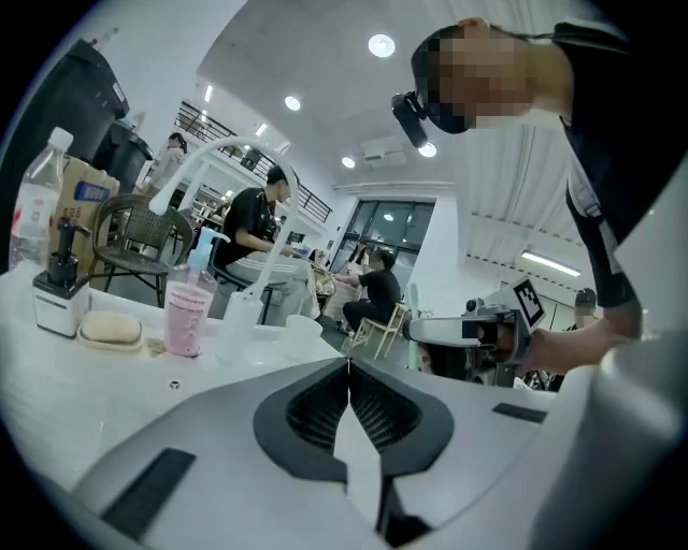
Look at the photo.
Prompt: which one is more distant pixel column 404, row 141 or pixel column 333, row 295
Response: pixel column 404, row 141

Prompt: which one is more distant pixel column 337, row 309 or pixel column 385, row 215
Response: pixel column 385, row 215

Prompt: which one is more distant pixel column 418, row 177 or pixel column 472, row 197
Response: pixel column 418, row 177

